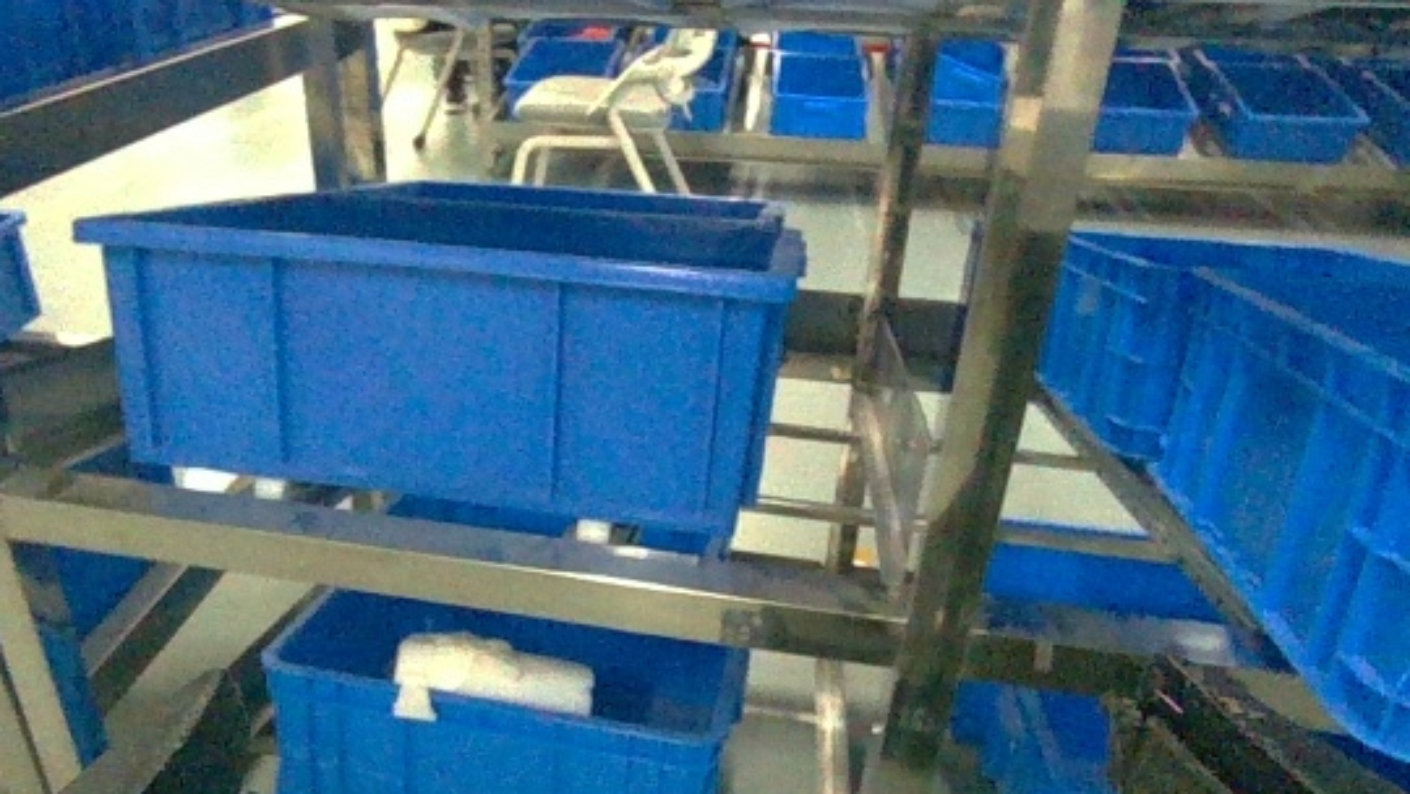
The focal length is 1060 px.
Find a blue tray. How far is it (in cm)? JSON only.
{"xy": [398, 330], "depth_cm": 67.0}
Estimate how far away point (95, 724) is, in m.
0.873
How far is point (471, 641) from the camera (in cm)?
92.5
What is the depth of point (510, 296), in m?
0.642
